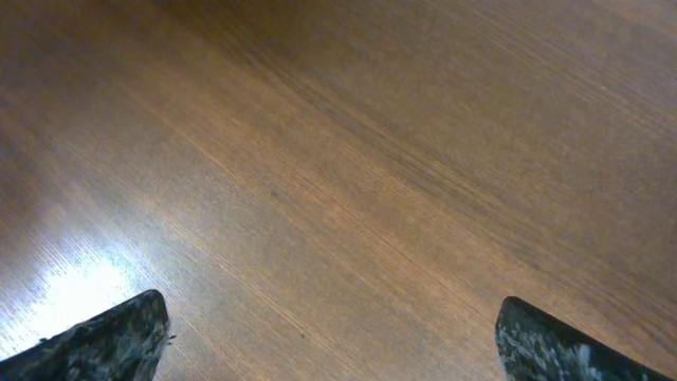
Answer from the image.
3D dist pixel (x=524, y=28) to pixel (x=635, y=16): 112 mm
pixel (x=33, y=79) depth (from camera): 388 mm
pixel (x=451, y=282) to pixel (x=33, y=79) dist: 502 mm
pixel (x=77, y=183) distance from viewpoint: 356 mm
